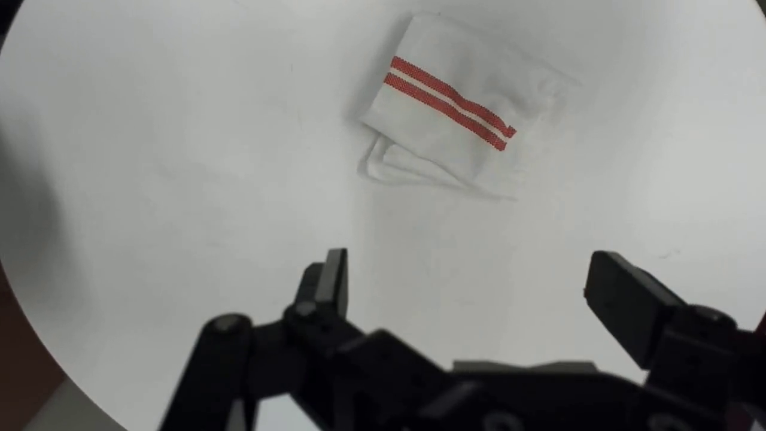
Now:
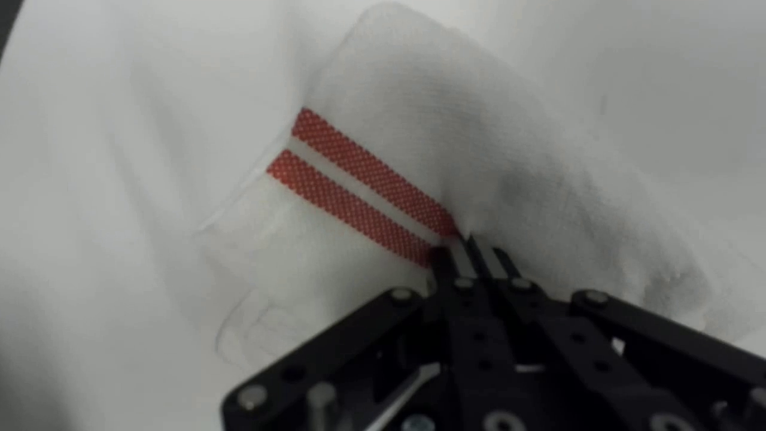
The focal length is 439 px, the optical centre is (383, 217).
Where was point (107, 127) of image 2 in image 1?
[84, 37]
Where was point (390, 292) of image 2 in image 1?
on the gripper
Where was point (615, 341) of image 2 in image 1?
on the gripper
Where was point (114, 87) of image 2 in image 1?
[89, 18]
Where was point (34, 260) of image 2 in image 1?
[35, 100]
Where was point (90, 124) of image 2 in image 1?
[75, 35]
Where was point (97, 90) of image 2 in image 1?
[79, 19]
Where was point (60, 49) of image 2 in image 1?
out of view
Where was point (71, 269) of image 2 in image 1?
[58, 108]
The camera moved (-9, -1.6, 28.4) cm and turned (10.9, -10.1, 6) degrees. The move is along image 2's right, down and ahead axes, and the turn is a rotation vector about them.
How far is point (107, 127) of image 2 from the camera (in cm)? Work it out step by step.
In image 1: (84, 37)
Lens distortion: small
Without the rotation = (84, 37) rotated by (-10.9, 10.1, -6) degrees = (187, 164)
Parallax in x = 187 - 107 = 80 px
Pixels from centre = 187 - 383 = -196 px
Depth = (focal length · move right - pixels from centre · move ahead) / parallax = (439 · (-9) - (-196) · 28.4) / 80 = (-3951 - (-5566.4)) / 80 = 1615.4 / 80 = 20.2 cm
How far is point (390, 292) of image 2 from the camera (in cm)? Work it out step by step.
In image 1: it moves with the camera, so can't triangulate
Depth ≈ 12.0 cm
